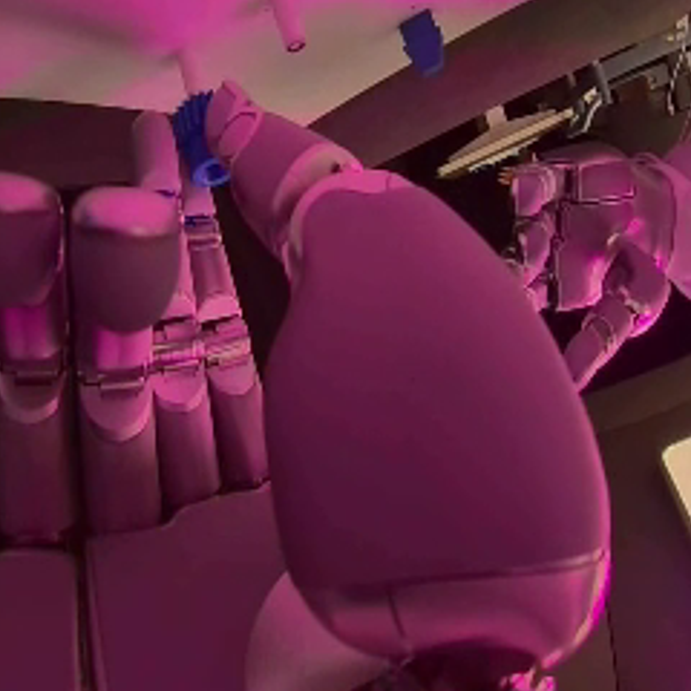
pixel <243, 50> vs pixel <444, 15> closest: pixel <243, 50>
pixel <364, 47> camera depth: 18 cm
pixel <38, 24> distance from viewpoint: 7 cm
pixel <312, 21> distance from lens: 14 cm
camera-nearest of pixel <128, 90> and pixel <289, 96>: pixel <128, 90>
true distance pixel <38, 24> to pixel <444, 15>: 20 cm
